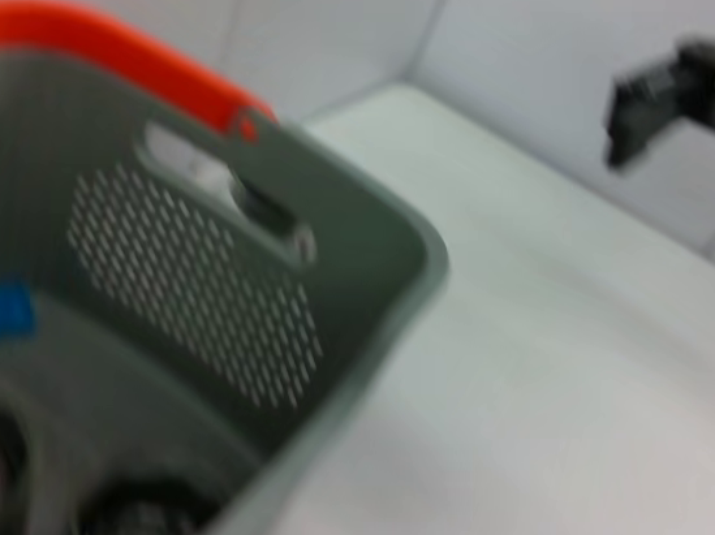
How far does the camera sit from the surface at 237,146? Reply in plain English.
38.4 centimeters, roughly.
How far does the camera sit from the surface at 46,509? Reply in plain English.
39.1 centimeters, roughly.
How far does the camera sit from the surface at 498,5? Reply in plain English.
84.2 centimeters, roughly.
